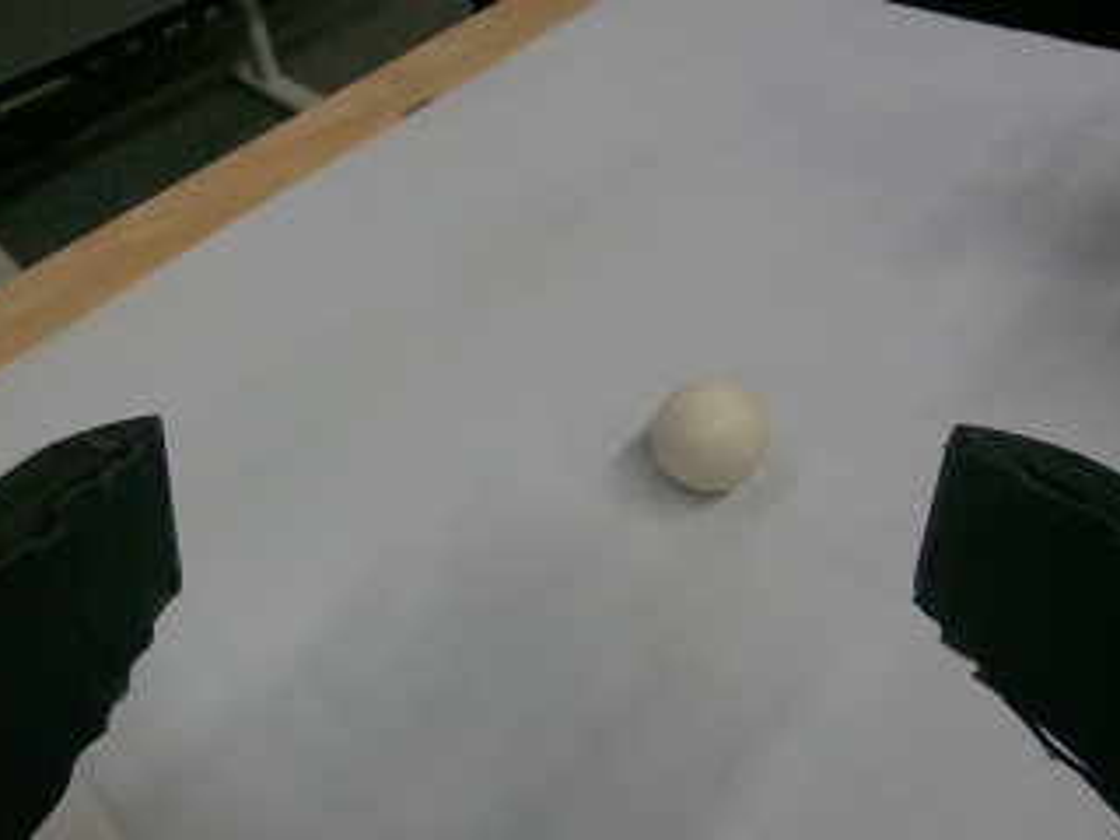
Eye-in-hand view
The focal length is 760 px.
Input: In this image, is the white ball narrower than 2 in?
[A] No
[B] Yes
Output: B
